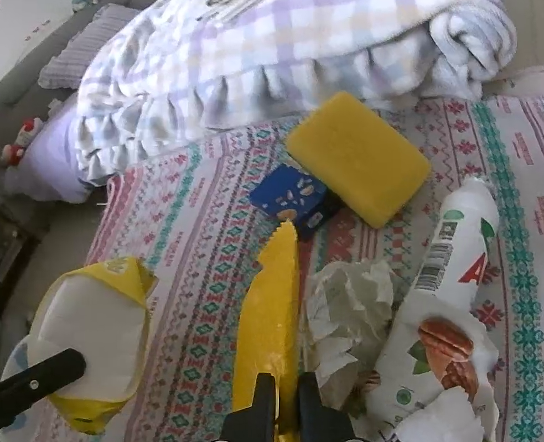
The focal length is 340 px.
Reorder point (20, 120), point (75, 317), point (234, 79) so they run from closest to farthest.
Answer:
point (75, 317) → point (234, 79) → point (20, 120)

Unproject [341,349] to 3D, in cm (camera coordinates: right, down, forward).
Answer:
(3.0, 5.5, 13.8)

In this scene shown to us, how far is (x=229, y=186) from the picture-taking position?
0.337 meters

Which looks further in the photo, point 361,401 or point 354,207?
point 354,207

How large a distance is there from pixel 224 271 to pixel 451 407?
0.196 meters

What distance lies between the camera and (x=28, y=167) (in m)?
1.102

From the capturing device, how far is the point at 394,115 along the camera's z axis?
0.293 metres

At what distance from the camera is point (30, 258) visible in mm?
1495

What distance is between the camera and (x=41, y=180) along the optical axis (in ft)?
3.651

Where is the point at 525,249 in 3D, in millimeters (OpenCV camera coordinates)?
(154, 9, 168)

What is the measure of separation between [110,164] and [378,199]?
1.569ft

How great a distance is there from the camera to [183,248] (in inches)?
12.33

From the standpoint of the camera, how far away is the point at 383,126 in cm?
21.7

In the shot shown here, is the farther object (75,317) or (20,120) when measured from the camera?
(20,120)

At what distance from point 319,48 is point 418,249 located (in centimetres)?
17.4

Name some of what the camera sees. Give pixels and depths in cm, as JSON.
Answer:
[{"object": "yellow wrapper", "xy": [270, 322], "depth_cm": 12.4}, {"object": "white bottle", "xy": [444, 261], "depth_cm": 15.4}]

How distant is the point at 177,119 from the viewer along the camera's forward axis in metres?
0.370

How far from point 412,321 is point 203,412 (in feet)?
0.491
